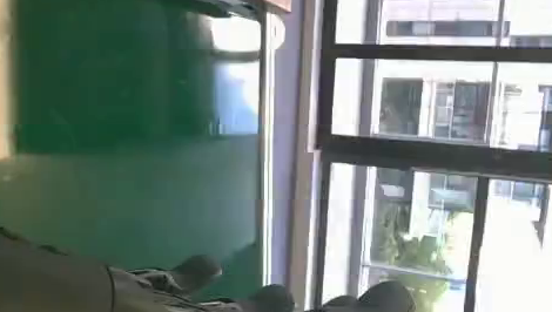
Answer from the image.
[INFO] pixel column 377, row 155 z-depth (m): 2.86
[INFO] pixel column 334, row 115 z-depth (m): 2.96
[INFO] pixel column 418, row 53 z-depth (m): 2.75
[INFO] pixel column 419, row 41 z-depth (m): 2.74
[INFO] pixel column 349, row 141 z-depth (m): 2.93
[INFO] pixel column 418, row 53 ↔ pixel column 334, row 115 distance (m): 0.58
